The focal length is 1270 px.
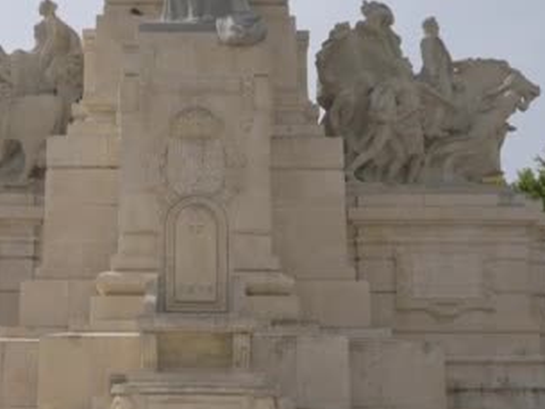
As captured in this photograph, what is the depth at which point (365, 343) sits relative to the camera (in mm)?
15730

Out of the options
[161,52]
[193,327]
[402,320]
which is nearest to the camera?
[193,327]

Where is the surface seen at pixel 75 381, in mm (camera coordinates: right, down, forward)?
(-2313, 2084, 14791)

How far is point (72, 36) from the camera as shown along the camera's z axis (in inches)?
882

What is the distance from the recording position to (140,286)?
16.2m

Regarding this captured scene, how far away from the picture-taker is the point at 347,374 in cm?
1505

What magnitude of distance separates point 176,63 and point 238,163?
167cm

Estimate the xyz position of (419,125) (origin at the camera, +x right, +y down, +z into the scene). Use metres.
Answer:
(2.49, -1.34, 21.75)

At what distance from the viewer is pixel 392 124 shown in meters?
21.5

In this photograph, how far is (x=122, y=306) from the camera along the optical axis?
16152mm

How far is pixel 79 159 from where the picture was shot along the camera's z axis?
59.7 feet

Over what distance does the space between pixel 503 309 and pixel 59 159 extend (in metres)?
7.51

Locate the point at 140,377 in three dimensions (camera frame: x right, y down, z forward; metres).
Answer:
(-1.43, 1.88, 13.65)

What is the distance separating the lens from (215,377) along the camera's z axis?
13.8m

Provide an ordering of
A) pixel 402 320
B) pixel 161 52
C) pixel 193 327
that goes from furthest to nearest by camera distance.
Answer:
pixel 402 320, pixel 161 52, pixel 193 327

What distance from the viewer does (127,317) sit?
16.1 metres

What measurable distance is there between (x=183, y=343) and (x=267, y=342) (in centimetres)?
105

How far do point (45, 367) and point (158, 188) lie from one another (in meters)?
2.93

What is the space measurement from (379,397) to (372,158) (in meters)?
6.81

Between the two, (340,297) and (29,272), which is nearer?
(340,297)

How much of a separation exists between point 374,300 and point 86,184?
5212 mm

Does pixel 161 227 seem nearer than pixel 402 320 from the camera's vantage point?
Yes

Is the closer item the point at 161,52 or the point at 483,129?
the point at 161,52
